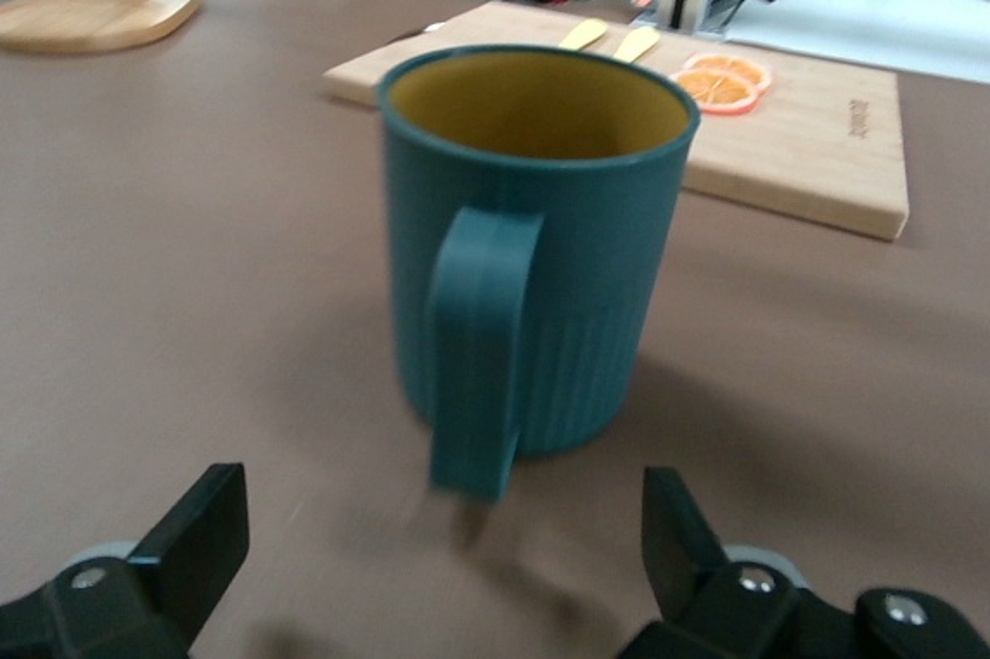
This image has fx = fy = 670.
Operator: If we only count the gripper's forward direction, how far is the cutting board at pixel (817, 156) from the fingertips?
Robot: 0.195 meters
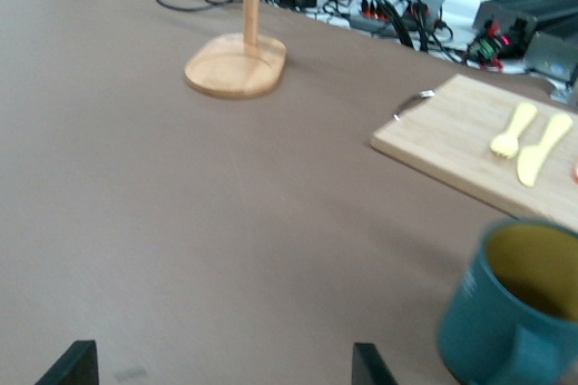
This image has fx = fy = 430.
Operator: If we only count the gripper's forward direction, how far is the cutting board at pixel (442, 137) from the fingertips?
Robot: 0.346 meters
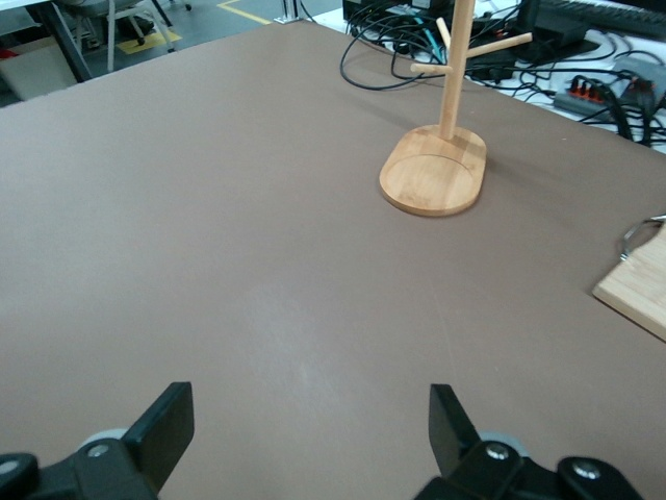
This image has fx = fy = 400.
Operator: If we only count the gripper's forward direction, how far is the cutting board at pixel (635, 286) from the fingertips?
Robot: 0.245 meters
